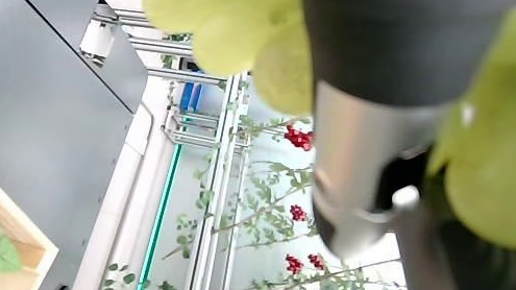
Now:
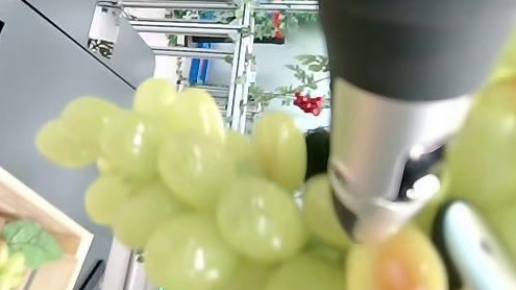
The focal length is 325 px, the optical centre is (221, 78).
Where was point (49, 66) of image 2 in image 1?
[37, 63]
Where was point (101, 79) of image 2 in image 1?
[90, 86]
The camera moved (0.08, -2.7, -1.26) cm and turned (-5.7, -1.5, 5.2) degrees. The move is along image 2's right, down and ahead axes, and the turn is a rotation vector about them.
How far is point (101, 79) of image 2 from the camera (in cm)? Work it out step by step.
Same point in image 1: (90, 86)
Lens distortion: small
With the camera's turn undone = (90, 86) rotated by (5.7, 1.5, -5.2) degrees = (99, 65)
Disparity in y = 65 − 79 = -14 px
Pixels from centre = 65 − 78 = -13 px
Depth = (focal length × move down − pixels from centre × move ahead) / disparity = (325 × (-2.7) − (-13) × (-1.26)) / (-14) = (-877.5 − 16.38) / (-14) = -893.88 / (-14) = 63.8 cm
